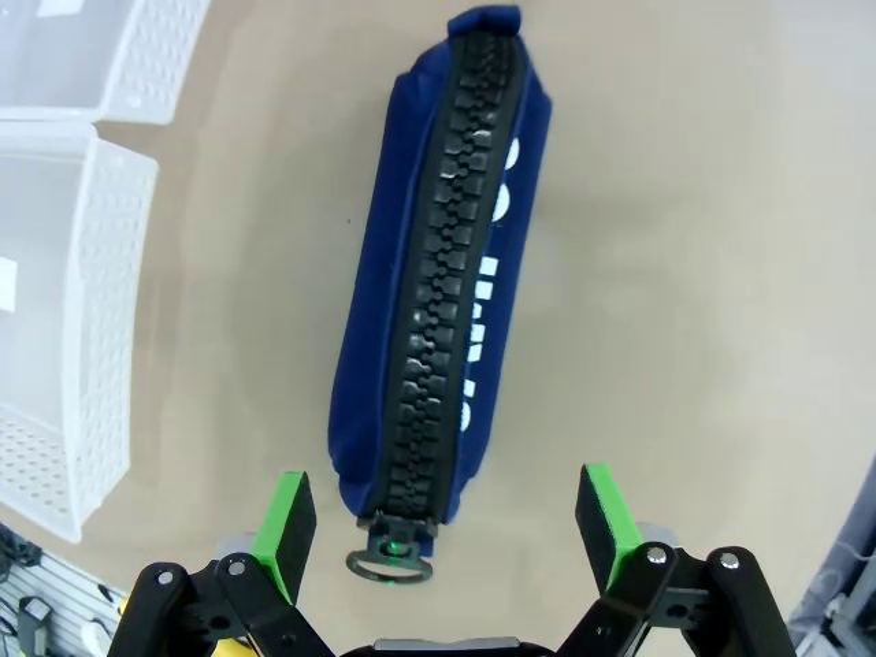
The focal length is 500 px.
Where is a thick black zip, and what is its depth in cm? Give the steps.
Position in the image: (472, 129)
Opposite edges: (404, 270), (475, 283)
Apparent span = √((475 - 404)² + (283 - 270)²) = 72 px
Actual span ≈ 2.3 cm
Distance from the camera = focal length · actual span / apparent span = 500 · 2.3 / 72 = 16.0 cm
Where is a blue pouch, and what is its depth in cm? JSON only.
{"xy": [415, 390], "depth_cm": 16.0}
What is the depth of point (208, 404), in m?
0.261
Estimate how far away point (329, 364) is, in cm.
25.5
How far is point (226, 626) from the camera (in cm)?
8.4
